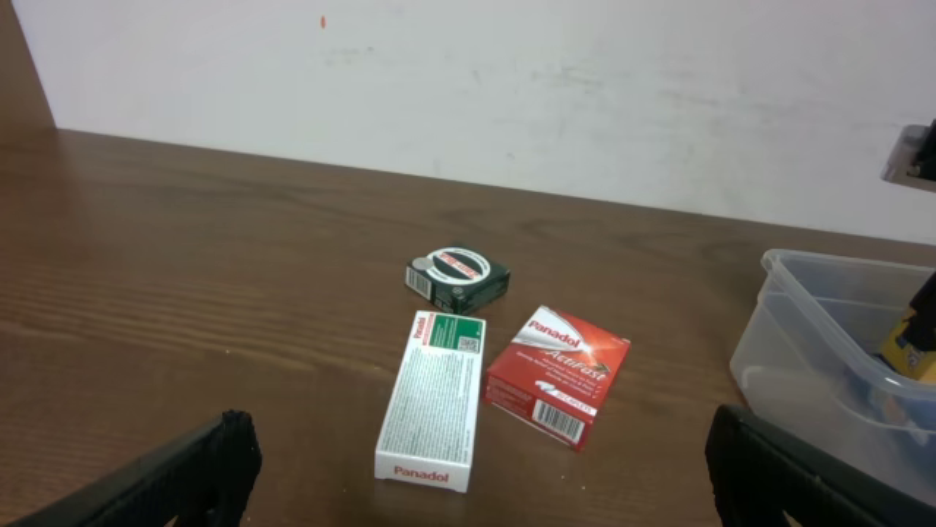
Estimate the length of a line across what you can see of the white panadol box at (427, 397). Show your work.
True size: about 4.9 cm
Endpoints: (392, 392), (476, 406)
Size in the image = sqrt((476 - 392)^2 + (406 - 392)^2) = 85 px
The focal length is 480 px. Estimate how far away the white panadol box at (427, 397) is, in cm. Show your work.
Depth = focal length * true size / size in the image = 480 * 4.9 / 85 = 27.7 cm
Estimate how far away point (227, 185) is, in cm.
52.7
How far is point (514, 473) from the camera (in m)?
0.268
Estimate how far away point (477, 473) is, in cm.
26.5
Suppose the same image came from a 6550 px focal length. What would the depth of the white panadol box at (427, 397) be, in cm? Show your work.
Depth = focal length * true size / size in the image = 6550 * 4.9 / 85 = 377.6 cm
